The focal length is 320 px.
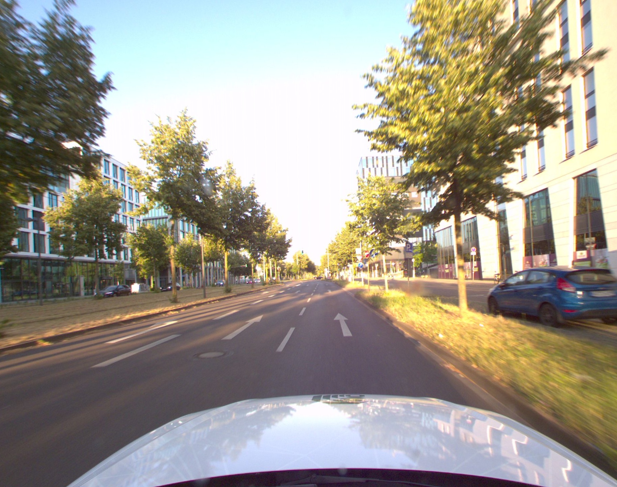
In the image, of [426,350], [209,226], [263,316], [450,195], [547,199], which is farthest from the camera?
[547,199]

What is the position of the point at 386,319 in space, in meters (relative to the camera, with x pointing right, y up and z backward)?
(2.58, -2.49, -10.34)

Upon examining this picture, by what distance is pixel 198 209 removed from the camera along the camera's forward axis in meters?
19.0

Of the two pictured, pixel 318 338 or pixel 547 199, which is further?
pixel 547 199

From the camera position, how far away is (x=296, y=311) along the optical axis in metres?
13.7

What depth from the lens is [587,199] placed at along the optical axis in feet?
63.6

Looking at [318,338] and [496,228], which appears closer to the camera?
[318,338]

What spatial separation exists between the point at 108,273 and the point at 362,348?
5269 cm

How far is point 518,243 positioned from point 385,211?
15008mm

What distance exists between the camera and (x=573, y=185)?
2022cm

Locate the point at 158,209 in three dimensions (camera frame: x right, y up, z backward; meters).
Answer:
(-8.61, 1.84, -19.72)

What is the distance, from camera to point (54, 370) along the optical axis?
19.1 feet

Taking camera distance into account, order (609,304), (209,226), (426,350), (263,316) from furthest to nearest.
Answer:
(209,226) → (263,316) → (609,304) → (426,350)

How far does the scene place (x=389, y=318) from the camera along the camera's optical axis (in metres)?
10.1

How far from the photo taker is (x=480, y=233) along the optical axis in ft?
107

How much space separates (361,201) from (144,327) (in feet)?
39.1

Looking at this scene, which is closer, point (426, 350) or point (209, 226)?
point (426, 350)

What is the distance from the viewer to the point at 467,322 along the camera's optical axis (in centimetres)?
736

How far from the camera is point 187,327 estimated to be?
10290 millimetres

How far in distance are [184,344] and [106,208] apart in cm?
2502

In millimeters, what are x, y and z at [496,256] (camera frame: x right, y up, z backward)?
(17963, -1233, -29551)

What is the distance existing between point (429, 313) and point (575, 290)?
3757 mm

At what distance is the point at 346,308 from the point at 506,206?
70.1ft
